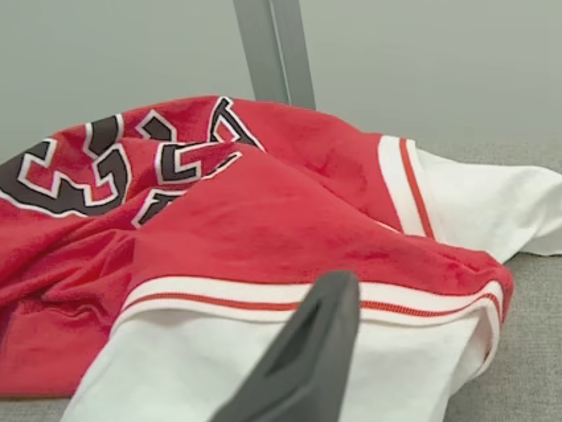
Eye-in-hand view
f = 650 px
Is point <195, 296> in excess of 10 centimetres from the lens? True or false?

true

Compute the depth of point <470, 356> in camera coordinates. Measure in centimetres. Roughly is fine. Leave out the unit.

21

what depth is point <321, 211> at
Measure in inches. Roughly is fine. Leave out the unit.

10

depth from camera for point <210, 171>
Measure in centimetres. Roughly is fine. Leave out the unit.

34

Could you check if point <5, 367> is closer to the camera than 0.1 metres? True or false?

false

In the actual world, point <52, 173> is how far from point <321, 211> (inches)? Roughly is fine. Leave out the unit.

6

